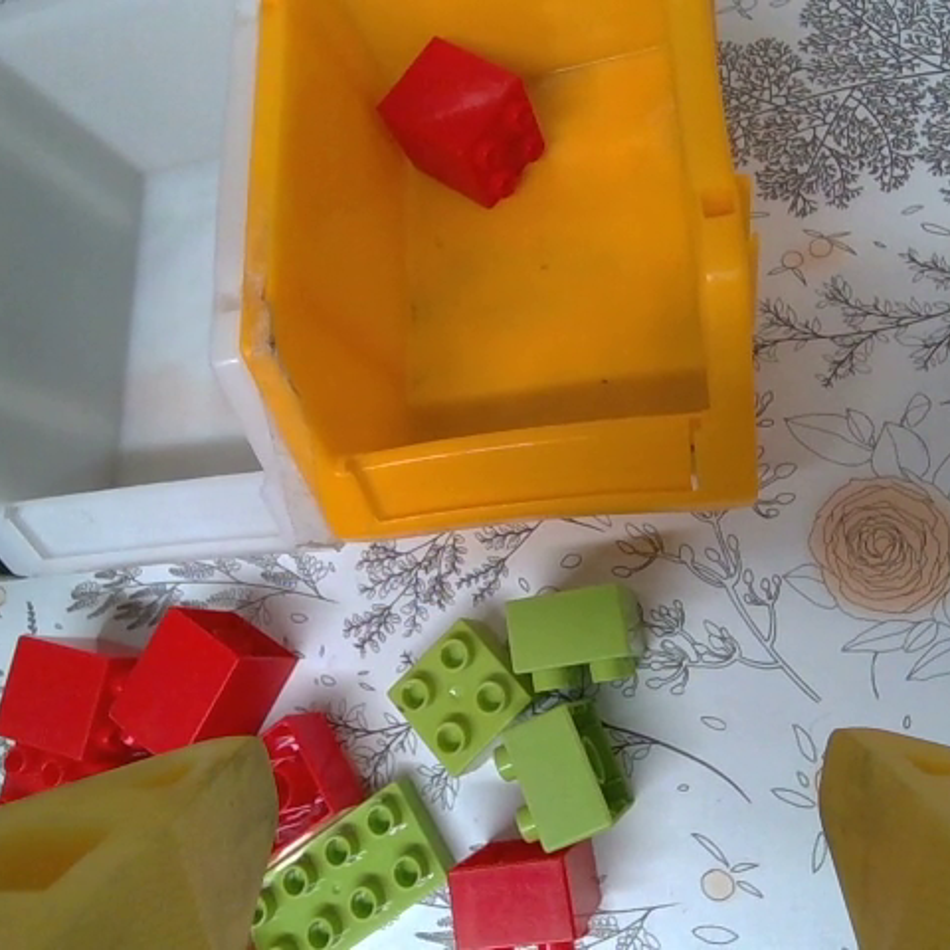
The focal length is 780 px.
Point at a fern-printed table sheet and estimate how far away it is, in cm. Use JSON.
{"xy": [943, 569], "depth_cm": 20.9}
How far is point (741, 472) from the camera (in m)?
0.19
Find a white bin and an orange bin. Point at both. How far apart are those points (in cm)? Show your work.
White bin: pixel (68, 315), depth ≈ 27.4 cm
Orange bin: pixel (535, 357), depth ≈ 25.1 cm
Difference in the image plane ≈ 16.8 cm
Depth difference = 27.4 - 25.1 = 2.3 cm
Distance = √(difference in the image plane² + depth difference²) = √(16.8² + 2.3²) = 17.0 cm
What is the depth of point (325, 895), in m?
0.22
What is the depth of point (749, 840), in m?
0.21
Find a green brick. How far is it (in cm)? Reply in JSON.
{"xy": [359, 871], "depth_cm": 22.3}
